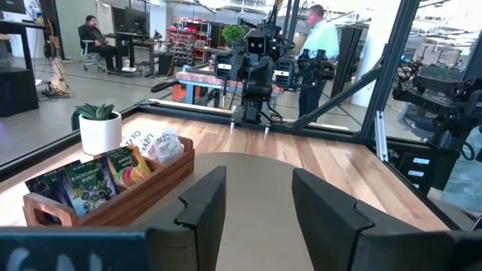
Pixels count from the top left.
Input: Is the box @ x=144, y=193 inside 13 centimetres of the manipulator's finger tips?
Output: no
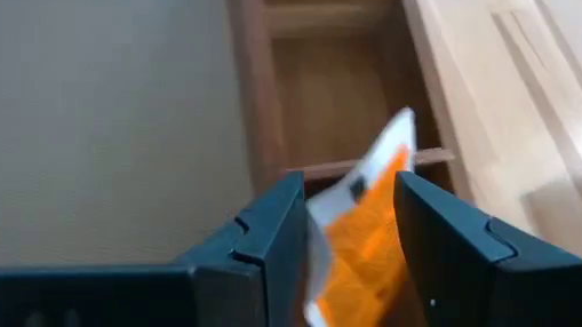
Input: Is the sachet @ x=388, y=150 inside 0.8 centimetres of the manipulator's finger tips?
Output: no
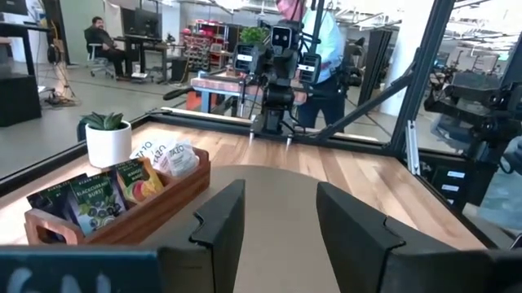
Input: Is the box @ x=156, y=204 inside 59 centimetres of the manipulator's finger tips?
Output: yes
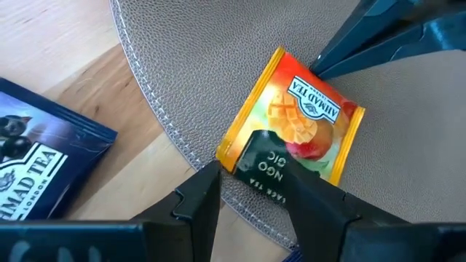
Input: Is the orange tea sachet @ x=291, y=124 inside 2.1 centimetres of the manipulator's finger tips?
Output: no
